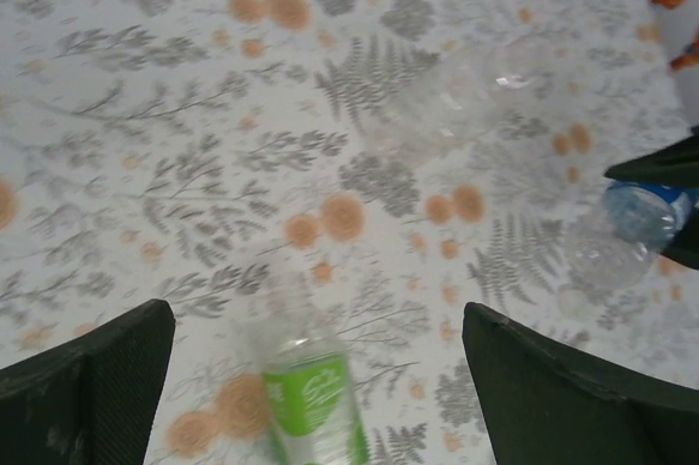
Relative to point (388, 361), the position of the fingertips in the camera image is higher.
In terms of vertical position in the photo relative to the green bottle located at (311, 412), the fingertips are further up.
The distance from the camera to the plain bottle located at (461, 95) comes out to 49.4 cm.
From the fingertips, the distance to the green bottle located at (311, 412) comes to 17.6 cm.
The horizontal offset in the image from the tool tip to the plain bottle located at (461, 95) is 15.1 cm to the right.
